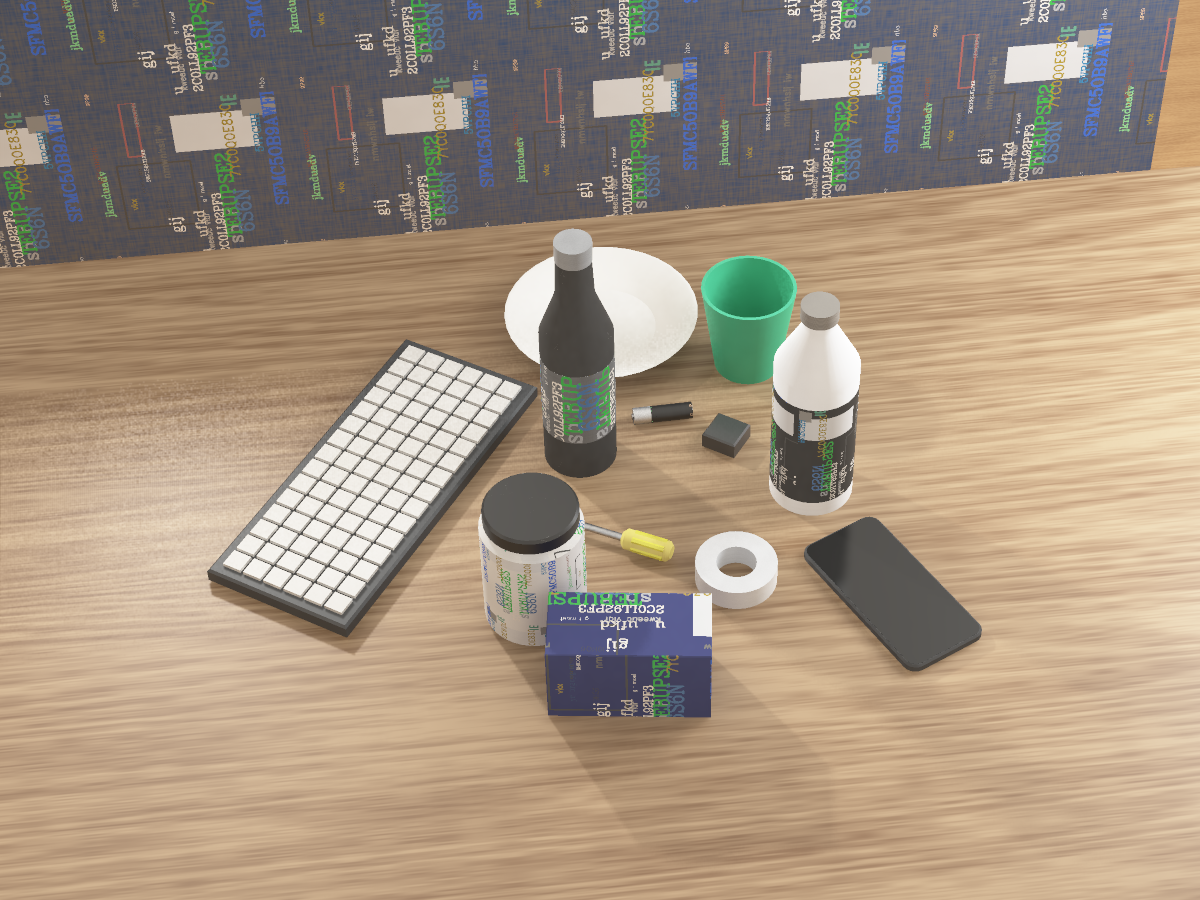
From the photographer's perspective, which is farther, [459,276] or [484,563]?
[459,276]

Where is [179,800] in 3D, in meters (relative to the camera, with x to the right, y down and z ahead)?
(-0.310, 0.258, 1.885)

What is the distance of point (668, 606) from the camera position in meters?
1.911

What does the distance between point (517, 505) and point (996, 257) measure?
1.942 feet

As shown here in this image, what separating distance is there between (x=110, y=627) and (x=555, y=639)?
1.206 feet

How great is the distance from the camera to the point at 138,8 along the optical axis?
2.310 m

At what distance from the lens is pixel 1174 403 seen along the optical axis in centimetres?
215.1

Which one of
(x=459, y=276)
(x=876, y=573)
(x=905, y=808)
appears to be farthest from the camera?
(x=459, y=276)

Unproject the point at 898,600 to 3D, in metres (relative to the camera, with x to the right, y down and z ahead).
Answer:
(0.233, 0.117, 1.995)

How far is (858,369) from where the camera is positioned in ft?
6.512

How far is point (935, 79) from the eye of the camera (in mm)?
2465

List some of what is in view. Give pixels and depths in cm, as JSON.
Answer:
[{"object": "box", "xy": [629, 654], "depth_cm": 188.0}, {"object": "screwdriver", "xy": [638, 542], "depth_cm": 203.2}]

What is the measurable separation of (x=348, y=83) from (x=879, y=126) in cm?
51.9

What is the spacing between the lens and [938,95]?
2479mm

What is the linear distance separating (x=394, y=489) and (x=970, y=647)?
48.0cm

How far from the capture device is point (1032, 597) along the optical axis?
2.005 meters

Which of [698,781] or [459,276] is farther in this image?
[459,276]

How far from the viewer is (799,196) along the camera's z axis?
255.2 centimetres
